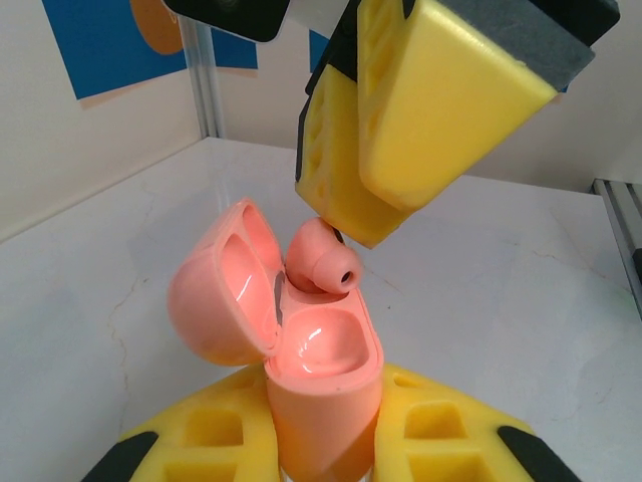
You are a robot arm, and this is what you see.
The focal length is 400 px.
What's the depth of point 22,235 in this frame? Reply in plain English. The depth of point 22,235 is 504 millimeters.
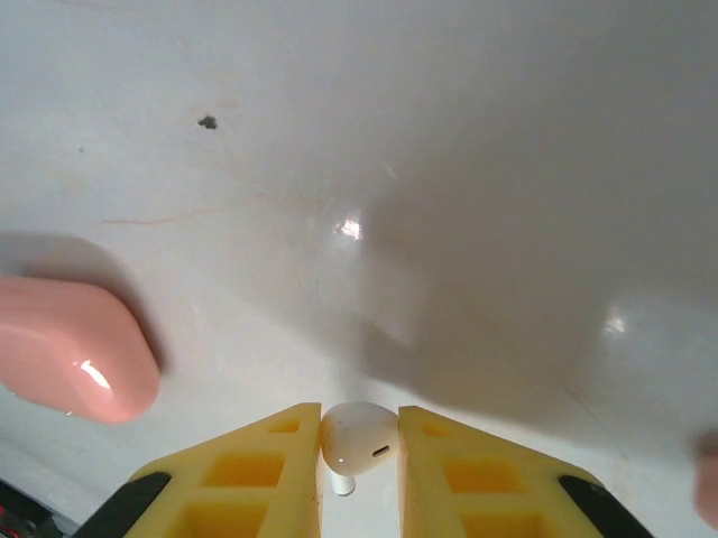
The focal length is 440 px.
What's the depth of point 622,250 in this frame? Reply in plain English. The depth of point 622,250 is 66 millimeters.
